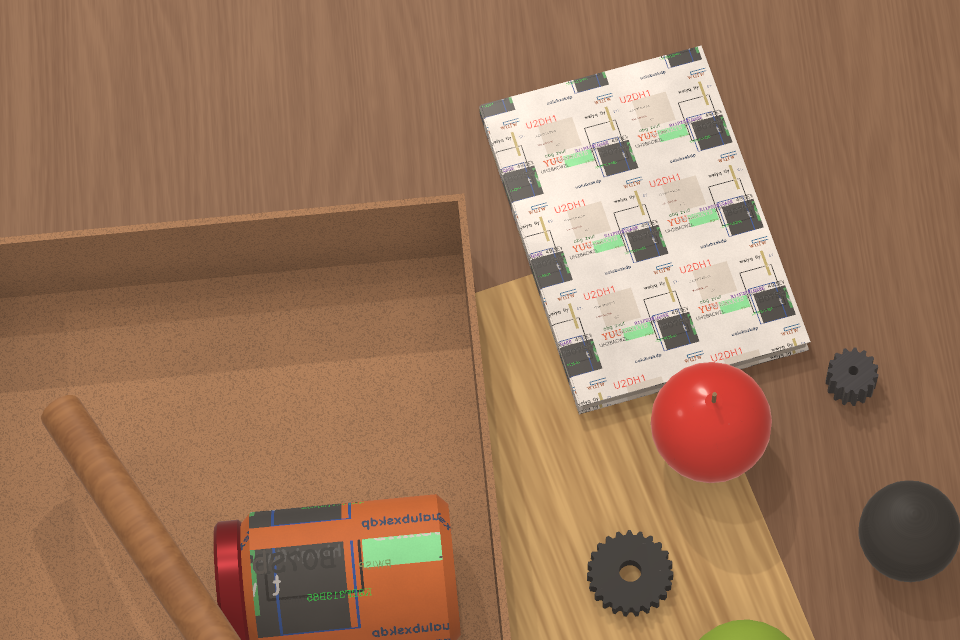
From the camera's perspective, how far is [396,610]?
167.0 centimetres

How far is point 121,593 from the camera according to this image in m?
1.752

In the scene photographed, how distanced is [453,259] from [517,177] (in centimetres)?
6.3

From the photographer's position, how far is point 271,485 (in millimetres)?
1777

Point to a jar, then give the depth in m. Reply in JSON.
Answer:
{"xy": [340, 572], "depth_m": 1.667}

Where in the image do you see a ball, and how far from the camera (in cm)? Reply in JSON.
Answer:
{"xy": [909, 531], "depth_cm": 170.3}

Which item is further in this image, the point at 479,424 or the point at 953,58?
the point at 953,58

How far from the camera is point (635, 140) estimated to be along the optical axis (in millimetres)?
1852

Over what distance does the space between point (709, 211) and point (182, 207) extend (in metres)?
0.315

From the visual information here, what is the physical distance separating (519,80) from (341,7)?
0.121 m

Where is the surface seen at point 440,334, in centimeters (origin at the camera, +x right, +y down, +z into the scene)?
(-2.3, 0.9, 181.3)

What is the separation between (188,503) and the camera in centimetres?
177.4

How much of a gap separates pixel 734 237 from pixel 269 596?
366mm

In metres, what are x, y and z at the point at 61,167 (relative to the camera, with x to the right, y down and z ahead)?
(-0.253, -0.092, 1.868)

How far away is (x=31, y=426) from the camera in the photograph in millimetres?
1795

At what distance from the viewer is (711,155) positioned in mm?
1847

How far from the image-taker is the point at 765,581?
1.750m

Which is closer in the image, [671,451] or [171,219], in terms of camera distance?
[671,451]
